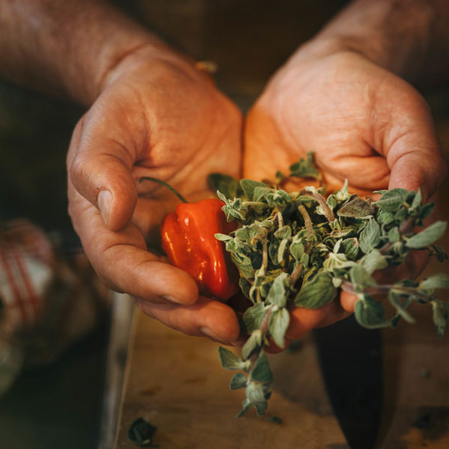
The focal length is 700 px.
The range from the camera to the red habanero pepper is 34.7 cm.
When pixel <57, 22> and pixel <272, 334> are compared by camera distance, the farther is pixel <57, 22>.
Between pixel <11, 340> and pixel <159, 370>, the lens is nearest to pixel <159, 370>.
